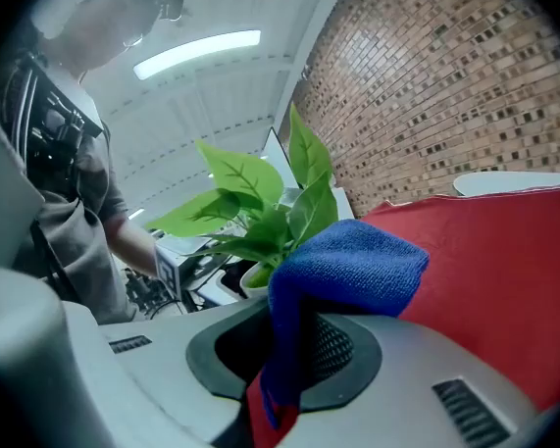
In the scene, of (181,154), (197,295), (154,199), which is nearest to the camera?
(197,295)

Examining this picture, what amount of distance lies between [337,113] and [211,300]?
83.60 inches

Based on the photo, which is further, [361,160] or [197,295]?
[361,160]

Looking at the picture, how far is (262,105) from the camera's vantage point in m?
2.777

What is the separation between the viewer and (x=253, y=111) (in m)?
2.873

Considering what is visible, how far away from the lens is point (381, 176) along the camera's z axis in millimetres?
1373

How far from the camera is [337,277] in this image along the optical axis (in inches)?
3.38

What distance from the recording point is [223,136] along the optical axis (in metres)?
3.186

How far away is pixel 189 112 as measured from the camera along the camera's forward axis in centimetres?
208.3

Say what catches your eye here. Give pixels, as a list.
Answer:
- folded blue cloth [343,265]

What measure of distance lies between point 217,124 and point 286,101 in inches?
63.02

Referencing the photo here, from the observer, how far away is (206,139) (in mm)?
3083

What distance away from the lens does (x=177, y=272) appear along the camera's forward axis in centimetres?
17.2

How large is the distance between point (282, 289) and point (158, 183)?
5449 mm

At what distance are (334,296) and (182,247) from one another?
0.701 feet

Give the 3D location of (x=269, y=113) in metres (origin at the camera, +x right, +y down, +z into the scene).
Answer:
(-0.286, -2.735, 3.138)

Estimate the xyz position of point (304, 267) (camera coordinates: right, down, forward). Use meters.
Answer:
(0.015, 0.027, 0.090)

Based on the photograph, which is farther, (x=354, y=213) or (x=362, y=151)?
(x=354, y=213)
